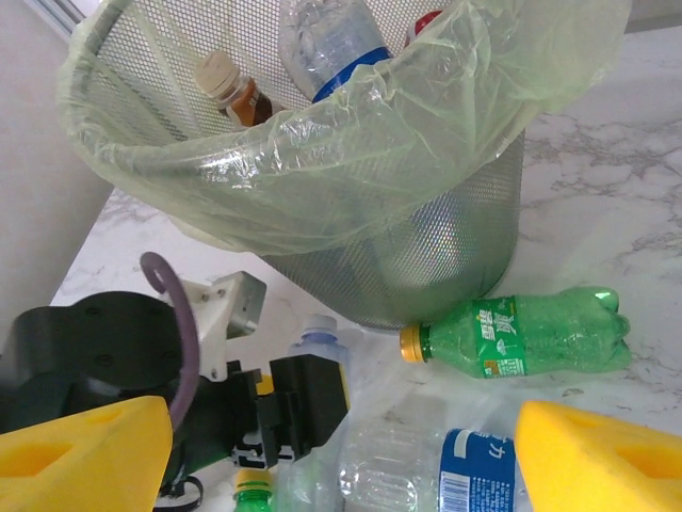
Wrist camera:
Prompt: Which of the green bottle at (522, 336) or the pale-green liner at (320, 160) could be slid left, as the camera sees it, without getting any closer to the other?
A. the green bottle
B. the pale-green liner
Response: B

Prompt: For the green bottle at (522, 336) to be kept by the crop, which half of the frame should be trimmed off, left or right?
A. right
B. left
Response: B

Prompt: With fake shallow focus locked on the nearest part of the scene, which of the pale-green liner at (320, 160) or the green bottle at (522, 336) would look softer?
A. the pale-green liner
B. the green bottle
Response: B

Prompt: If a ripple spread out evenly in all directions from the camera, which object would it pass second, the pale-green liner at (320, 160) or the green bottle at (522, 336)?
A. the green bottle
B. the pale-green liner
Response: A

